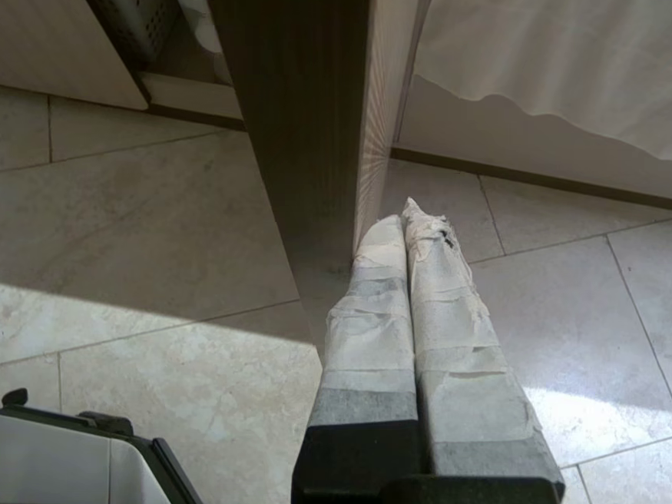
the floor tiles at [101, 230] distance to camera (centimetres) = 85.7
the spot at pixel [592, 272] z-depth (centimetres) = 81.7
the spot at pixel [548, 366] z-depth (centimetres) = 76.6
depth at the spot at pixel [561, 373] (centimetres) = 76.2
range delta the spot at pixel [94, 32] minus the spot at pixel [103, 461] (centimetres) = 21.1
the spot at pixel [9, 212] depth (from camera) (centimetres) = 87.1
